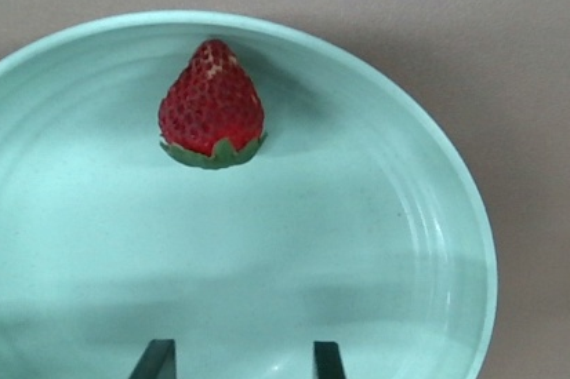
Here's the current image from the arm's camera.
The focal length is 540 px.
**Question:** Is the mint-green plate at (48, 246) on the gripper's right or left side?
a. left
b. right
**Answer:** a

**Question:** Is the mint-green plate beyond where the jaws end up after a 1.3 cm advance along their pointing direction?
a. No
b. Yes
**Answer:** b

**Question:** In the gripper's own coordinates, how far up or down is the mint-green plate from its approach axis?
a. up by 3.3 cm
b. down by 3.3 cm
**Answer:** a

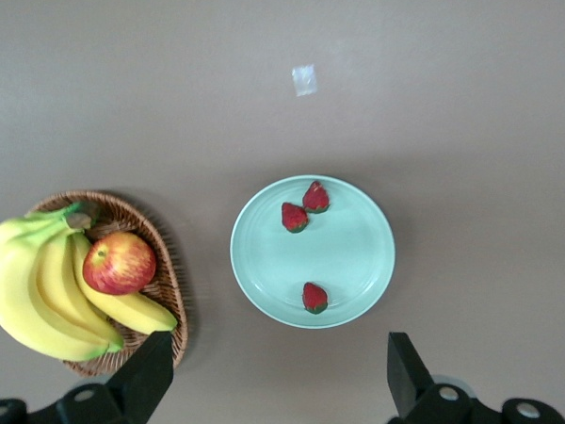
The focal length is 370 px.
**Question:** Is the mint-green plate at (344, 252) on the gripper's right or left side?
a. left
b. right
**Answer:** b

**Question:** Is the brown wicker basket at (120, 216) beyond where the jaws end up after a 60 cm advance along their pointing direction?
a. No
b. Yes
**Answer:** a

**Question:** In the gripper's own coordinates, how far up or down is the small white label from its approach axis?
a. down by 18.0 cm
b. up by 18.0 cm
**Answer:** b

